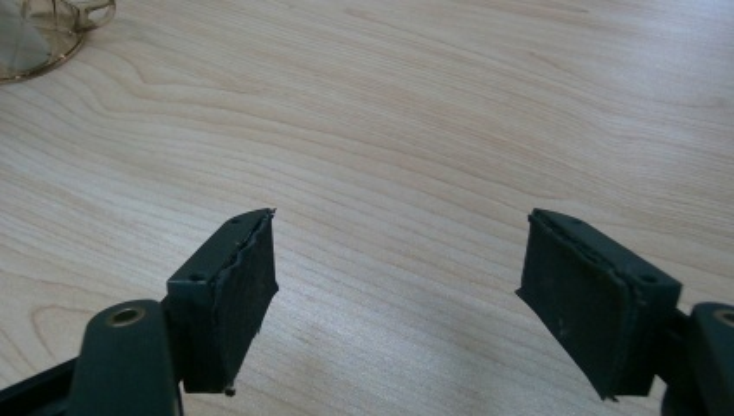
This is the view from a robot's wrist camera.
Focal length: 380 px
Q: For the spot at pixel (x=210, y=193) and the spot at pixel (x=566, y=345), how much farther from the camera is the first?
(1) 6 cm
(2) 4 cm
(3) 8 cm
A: 3
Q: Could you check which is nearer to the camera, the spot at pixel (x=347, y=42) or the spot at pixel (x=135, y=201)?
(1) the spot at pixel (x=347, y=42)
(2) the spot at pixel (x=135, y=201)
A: 2
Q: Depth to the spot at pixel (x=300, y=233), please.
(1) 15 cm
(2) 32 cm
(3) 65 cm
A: 1
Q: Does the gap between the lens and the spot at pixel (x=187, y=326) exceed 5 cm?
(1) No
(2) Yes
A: 2
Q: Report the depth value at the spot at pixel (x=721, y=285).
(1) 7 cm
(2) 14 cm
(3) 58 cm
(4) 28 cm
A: 2
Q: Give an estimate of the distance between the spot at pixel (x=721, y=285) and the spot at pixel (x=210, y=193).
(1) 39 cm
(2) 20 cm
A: 2
